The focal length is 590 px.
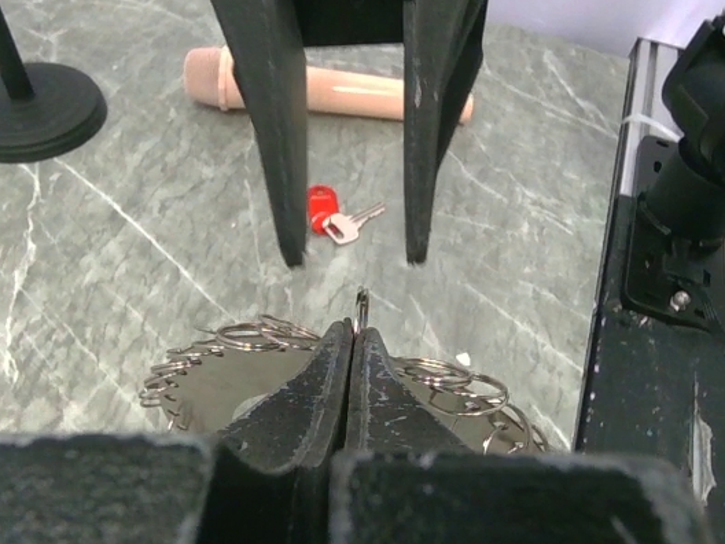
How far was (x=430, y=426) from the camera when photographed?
0.084m

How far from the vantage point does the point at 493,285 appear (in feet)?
1.313

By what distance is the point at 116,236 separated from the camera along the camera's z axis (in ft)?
1.309

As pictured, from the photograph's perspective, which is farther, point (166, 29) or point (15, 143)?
point (166, 29)

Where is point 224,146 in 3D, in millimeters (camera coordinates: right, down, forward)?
(-107, -98, 465)

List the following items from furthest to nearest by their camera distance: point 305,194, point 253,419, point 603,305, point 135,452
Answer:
point 603,305, point 305,194, point 253,419, point 135,452

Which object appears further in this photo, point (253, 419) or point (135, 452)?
point (253, 419)

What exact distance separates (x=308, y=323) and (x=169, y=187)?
0.155 metres

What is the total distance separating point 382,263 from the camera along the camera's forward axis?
1.328ft

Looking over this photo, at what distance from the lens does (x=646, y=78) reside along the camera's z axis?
58.4 cm

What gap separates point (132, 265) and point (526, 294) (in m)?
0.260

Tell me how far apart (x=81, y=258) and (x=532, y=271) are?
300 mm

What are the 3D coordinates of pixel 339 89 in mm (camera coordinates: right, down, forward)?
(-18, -147, 480)

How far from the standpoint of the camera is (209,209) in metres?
0.422

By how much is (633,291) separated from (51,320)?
0.370 metres

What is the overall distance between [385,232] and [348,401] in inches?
12.94

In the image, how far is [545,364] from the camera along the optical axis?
36.4cm

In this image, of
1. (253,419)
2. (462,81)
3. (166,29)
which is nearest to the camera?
(253,419)

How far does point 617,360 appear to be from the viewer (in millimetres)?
368

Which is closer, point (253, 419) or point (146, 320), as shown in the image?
point (253, 419)

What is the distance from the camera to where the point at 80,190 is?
424 millimetres

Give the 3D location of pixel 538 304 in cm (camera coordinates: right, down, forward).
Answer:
(11.8, 2.2, 39.3)

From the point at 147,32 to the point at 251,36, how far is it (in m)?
0.493
